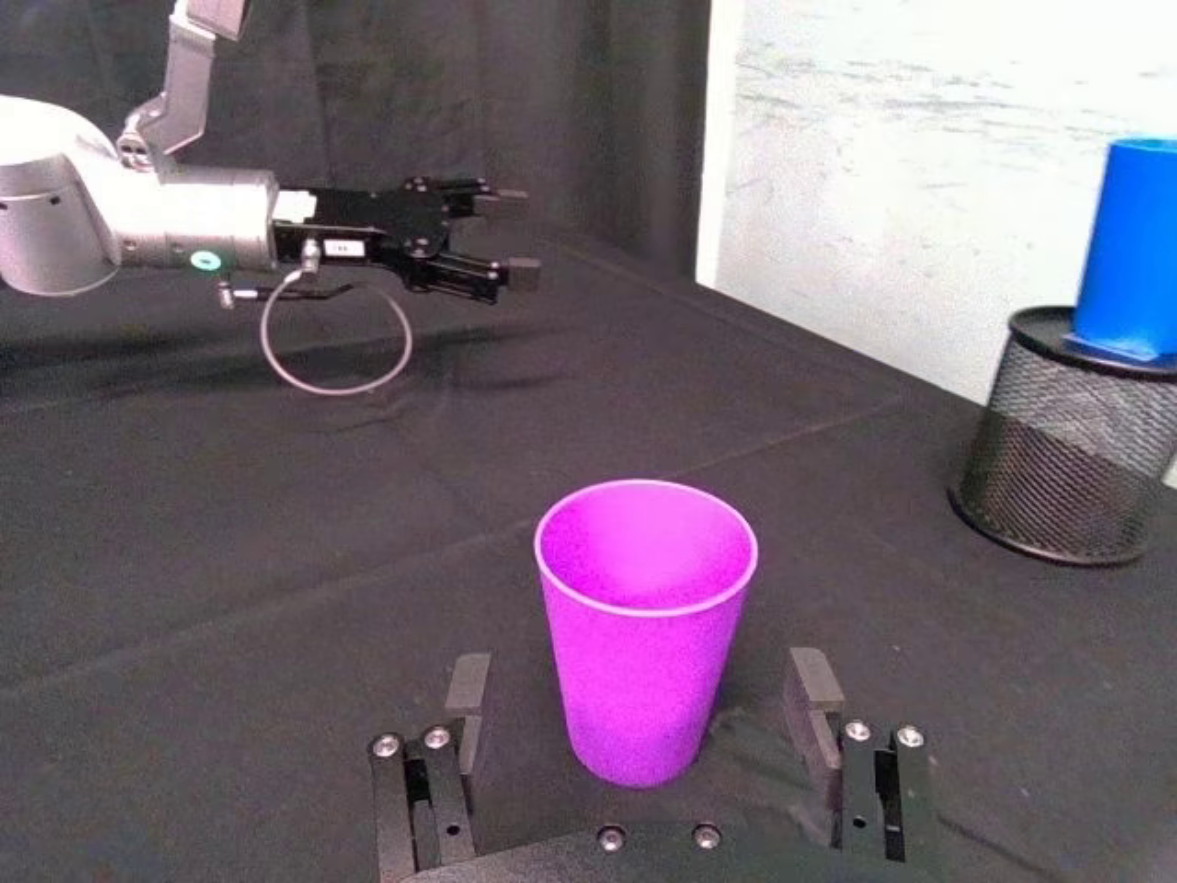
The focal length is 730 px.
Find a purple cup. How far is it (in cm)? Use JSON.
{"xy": [644, 628], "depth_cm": 18.4}
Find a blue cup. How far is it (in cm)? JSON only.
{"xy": [1131, 249], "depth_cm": 29.9}
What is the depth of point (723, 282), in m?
1.118
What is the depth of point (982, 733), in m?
0.251
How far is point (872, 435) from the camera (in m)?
0.443
